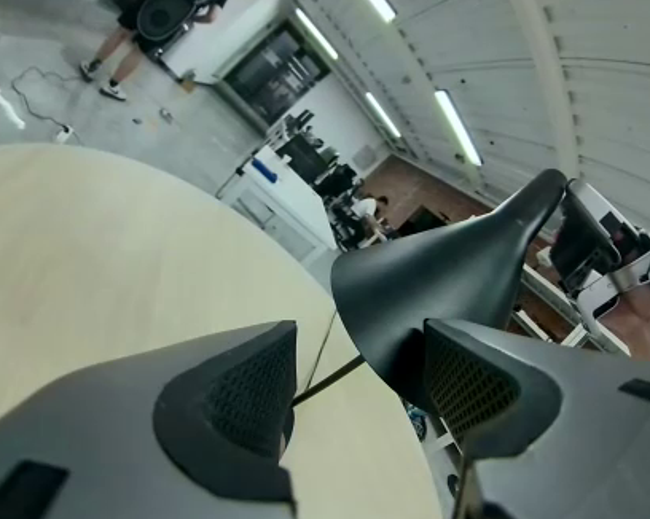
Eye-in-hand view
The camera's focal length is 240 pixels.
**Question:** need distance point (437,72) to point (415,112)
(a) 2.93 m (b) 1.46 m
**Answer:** (b) 1.46 m

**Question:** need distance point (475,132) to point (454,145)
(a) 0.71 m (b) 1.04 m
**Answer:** (a) 0.71 m

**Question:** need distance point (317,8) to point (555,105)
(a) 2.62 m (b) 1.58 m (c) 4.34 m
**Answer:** (c) 4.34 m

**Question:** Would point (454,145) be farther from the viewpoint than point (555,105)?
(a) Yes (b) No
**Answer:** (a) Yes

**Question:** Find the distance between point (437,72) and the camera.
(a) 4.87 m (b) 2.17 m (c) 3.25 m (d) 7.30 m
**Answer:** (b) 2.17 m

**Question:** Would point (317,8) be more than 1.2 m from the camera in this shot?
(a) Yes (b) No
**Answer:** (a) Yes

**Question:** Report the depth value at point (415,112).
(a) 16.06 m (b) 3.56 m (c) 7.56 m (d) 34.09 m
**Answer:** (b) 3.56 m

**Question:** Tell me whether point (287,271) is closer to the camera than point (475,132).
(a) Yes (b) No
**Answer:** (a) Yes

